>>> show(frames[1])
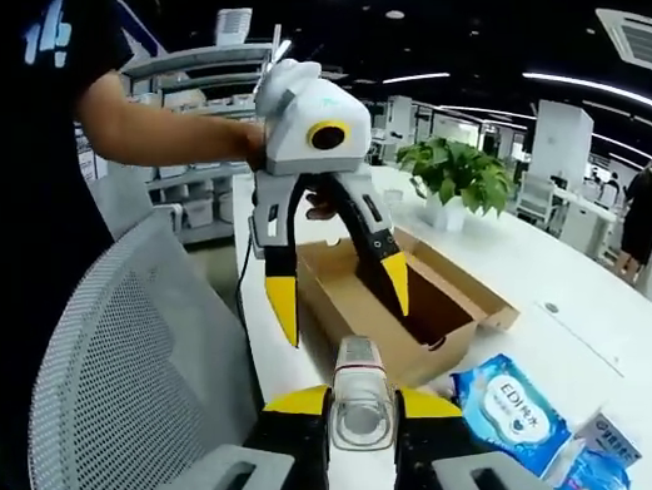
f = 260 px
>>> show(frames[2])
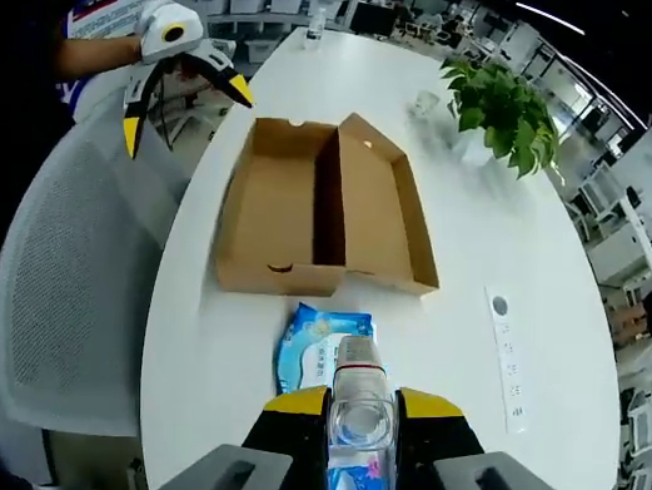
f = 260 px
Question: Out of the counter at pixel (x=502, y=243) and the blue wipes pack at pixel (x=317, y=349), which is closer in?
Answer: blue wipes pack

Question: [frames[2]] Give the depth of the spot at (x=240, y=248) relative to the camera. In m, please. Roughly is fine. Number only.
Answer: 0.39

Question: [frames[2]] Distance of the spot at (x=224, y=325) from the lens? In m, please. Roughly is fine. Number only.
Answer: 0.33

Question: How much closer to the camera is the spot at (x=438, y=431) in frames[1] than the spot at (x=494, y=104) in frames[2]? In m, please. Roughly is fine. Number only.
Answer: 0.40

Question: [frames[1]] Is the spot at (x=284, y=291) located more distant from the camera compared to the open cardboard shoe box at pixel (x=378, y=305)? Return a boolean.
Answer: false

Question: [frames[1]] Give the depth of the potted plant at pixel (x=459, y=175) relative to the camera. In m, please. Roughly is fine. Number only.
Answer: 0.68

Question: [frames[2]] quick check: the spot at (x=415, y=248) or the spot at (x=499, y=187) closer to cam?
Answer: spot at (x=415, y=248)

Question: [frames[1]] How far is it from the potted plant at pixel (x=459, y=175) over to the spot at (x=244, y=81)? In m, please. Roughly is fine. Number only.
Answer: 3.52

